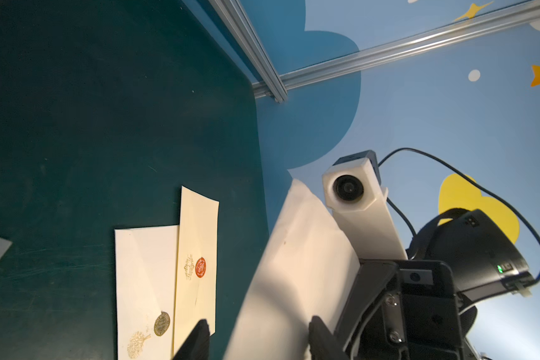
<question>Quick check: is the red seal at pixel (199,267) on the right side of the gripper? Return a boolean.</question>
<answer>False</answer>
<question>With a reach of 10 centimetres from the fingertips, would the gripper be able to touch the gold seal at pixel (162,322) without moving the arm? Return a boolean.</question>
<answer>False</answer>
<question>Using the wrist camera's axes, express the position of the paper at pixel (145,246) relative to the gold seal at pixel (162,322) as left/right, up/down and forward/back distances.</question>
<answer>1.3 centimetres left, 9.0 centimetres up, 1.5 centimetres back.</answer>
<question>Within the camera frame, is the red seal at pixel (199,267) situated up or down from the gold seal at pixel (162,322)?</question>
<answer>Up.</answer>
